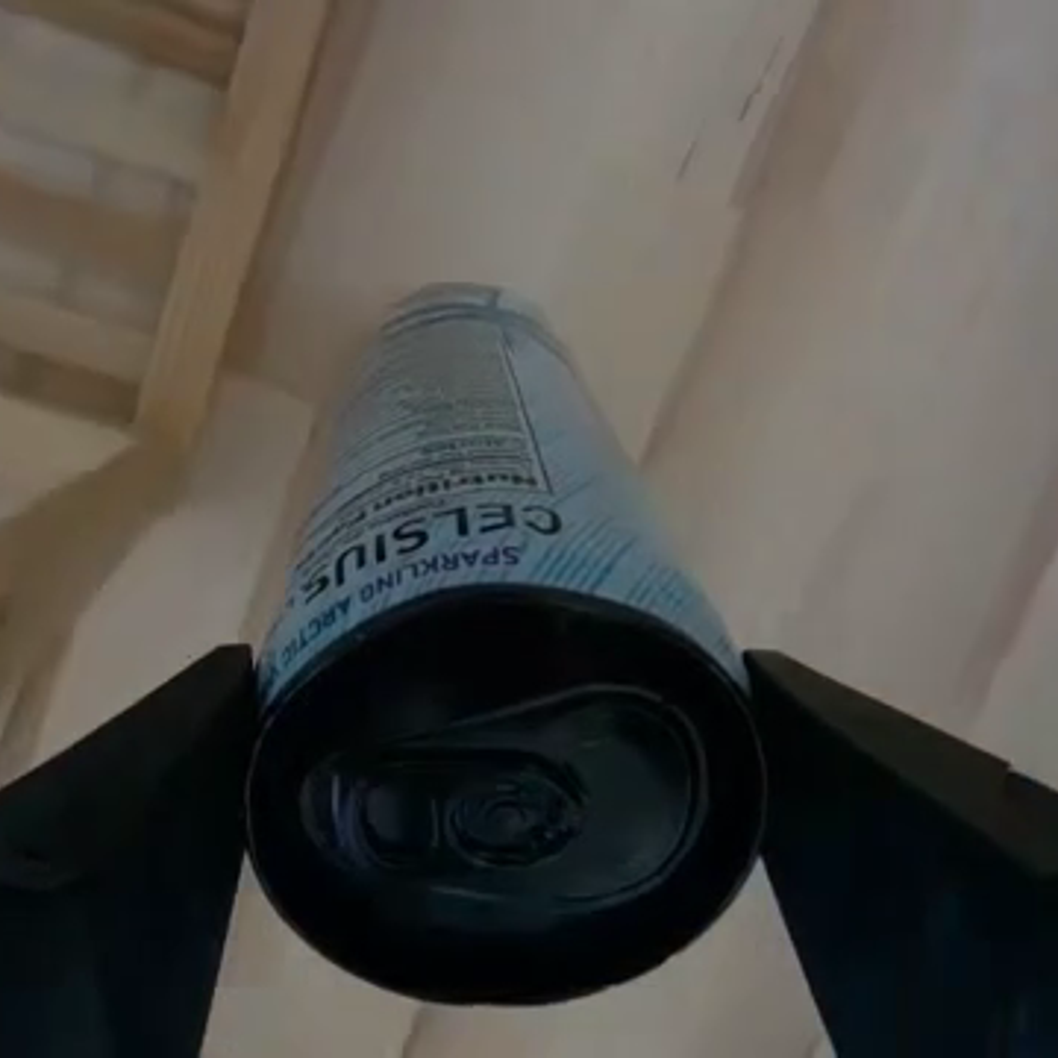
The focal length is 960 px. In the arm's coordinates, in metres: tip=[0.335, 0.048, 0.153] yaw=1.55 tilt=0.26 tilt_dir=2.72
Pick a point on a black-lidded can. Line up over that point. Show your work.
Black-lidded can: at (506, 806)
Going straight down, the gripper lands at: (520, 704)
Gap right in the image ≈ -0.003 m
Gap up in the image ≈ -0.008 m
Image right, in the arm's axes = (cos(yaw), sin(yaw)) = (cos(1.55), sin(1.55)) = (0.021, 1.000)
Image up, in the arm's axes = (-sin(yaw), cos(yaw)) = (-1.000, 0.021)
Move = gap right × image right + gap up × image up = -0.003 × (0.021, 1.000) + (-0.008) × (-1.000, 0.021) = (0.008, -0.003) m
New position = tip + move = (0.335, 0.048) + (0.008, -0.003) = (0.343, 0.045) m
Length of the move = √(0.008² + (-0.003)²) = 0.009 m
Lined up before the move (within 0.02 m)? 0.009 < 0.02, so yes
